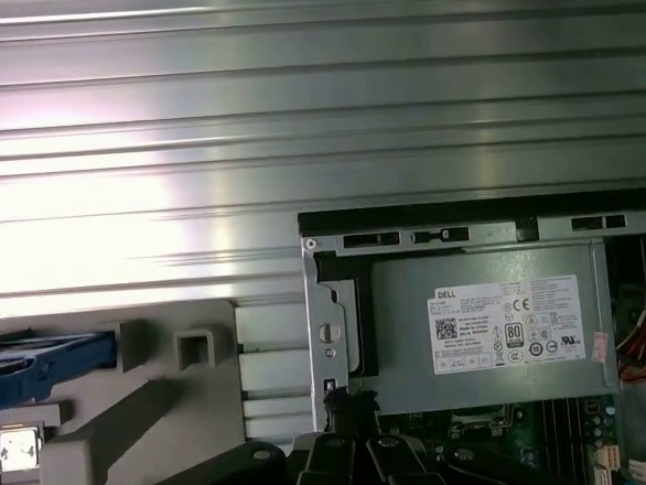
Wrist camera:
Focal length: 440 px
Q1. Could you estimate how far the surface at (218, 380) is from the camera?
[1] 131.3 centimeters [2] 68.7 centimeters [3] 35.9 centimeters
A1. 3

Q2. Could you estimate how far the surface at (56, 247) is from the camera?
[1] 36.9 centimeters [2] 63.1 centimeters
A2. 1

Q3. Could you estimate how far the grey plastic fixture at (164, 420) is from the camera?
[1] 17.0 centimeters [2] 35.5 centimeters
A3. 2

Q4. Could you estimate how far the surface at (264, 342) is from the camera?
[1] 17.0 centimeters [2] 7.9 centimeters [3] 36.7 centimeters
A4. 3

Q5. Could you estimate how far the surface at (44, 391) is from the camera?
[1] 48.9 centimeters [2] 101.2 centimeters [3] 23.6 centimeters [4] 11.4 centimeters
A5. 3

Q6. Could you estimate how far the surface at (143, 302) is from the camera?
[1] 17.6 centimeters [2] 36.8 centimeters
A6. 2

